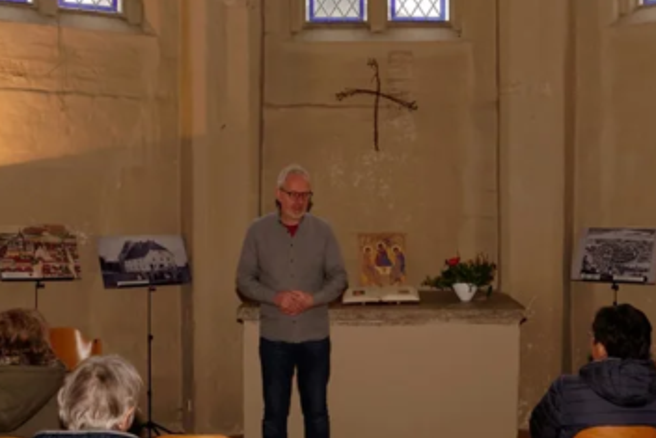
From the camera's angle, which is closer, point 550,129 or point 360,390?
point 360,390

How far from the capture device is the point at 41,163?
876 cm

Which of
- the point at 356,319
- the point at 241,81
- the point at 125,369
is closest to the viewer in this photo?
the point at 125,369

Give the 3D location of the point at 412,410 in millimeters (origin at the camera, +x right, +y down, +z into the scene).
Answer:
(577, 1301, 7243)

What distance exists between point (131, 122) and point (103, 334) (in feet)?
5.91

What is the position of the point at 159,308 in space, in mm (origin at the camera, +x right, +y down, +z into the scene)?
(-1439, 765, 9272)

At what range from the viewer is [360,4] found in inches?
387

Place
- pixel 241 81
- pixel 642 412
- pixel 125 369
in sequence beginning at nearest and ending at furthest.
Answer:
1. pixel 125 369
2. pixel 642 412
3. pixel 241 81

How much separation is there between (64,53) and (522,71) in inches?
150

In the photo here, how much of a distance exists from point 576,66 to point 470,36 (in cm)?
100

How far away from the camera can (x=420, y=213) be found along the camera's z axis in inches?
381

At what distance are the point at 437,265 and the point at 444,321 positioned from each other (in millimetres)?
2485

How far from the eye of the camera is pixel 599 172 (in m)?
9.35

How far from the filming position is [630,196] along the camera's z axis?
9.20 metres

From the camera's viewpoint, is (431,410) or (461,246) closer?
(431,410)

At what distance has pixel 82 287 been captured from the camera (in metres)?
8.98

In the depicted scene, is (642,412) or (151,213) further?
(151,213)

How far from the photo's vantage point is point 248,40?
8.97 meters

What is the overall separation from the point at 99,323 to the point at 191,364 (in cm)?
83

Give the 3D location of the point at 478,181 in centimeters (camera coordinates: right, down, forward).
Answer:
(137, -34, 965)

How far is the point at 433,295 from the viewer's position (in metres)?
8.01

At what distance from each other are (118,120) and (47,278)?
1605 millimetres

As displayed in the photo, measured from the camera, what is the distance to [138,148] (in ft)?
30.2
